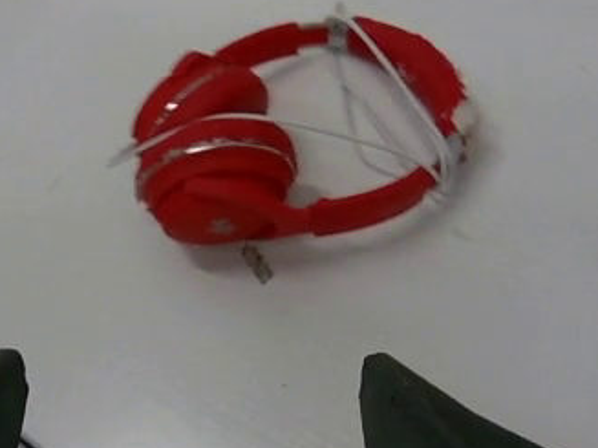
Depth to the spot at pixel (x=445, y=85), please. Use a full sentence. The depth of the spot at pixel (x=445, y=85) is 43.5 centimeters.
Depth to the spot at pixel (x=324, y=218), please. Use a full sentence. The depth of the spot at pixel (x=324, y=218) is 38.9 centimeters.
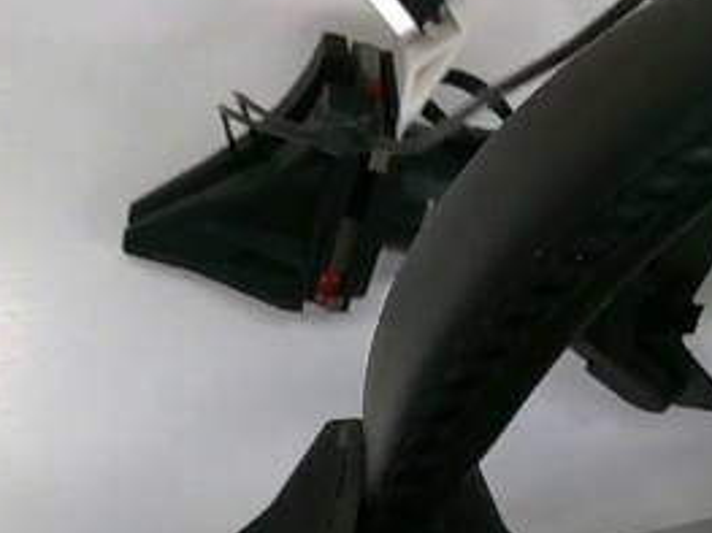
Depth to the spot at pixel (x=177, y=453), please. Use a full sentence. The depth of the spot at pixel (x=177, y=453) is 47.8 centimeters.
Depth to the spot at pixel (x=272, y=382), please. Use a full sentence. The depth of the spot at pixel (x=272, y=382) is 49.7 centimeters.
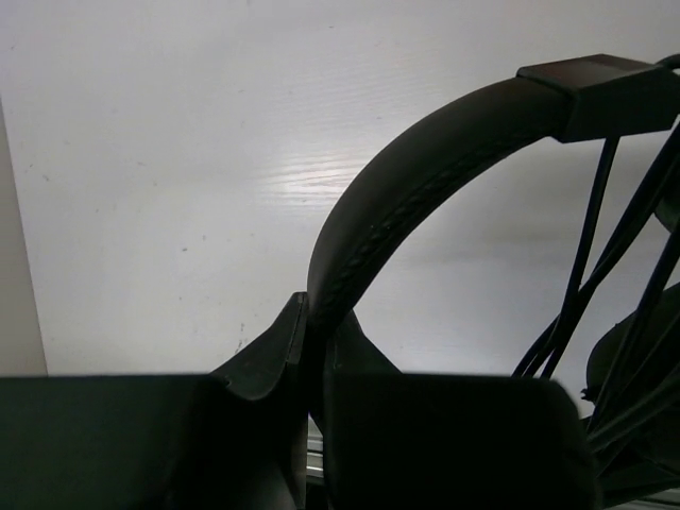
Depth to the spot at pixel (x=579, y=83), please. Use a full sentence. The depth of the spot at pixel (x=579, y=83) is 8.7 centimeters.
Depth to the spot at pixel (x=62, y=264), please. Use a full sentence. The depth of the spot at pixel (x=62, y=264) is 45.2 centimeters.
